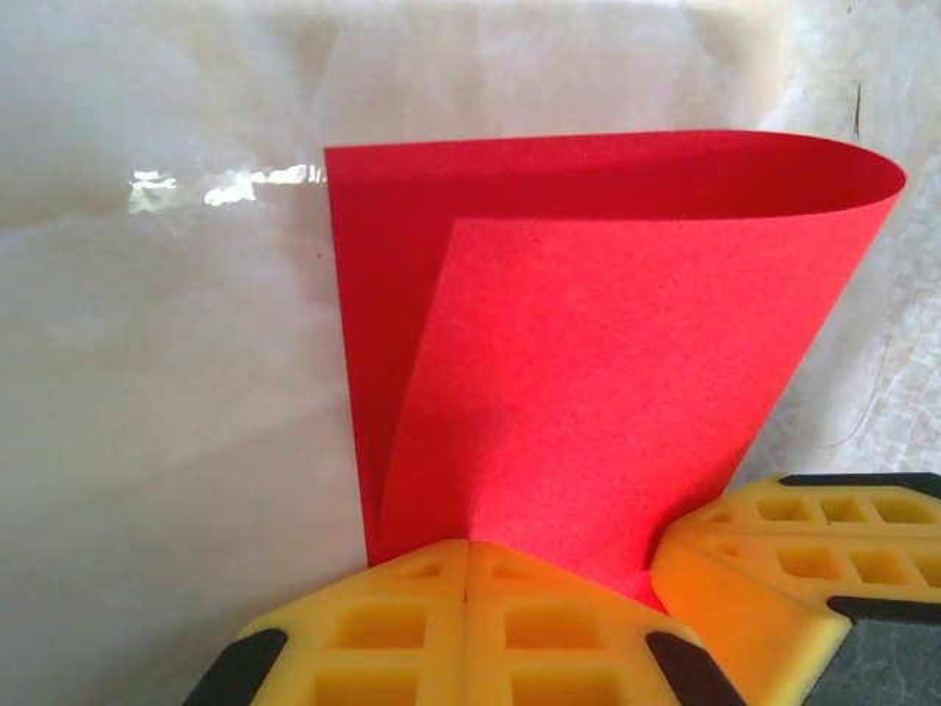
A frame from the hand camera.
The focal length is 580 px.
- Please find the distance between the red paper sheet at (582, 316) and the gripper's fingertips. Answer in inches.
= 1.8
